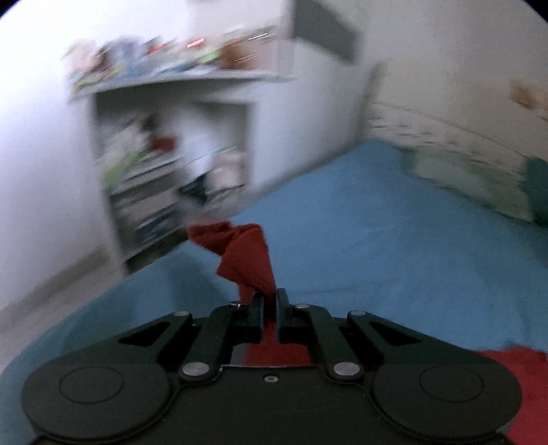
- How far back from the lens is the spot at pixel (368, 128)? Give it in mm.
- 1335 millimeters
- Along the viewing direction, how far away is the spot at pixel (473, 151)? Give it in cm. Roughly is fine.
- 99 centimeters
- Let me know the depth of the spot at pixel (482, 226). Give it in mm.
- 657 millimeters
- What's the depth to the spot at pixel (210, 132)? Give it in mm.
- 948 millimeters
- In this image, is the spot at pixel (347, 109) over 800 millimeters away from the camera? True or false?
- true
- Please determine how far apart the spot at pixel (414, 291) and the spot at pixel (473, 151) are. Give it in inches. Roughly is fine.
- 46 inches
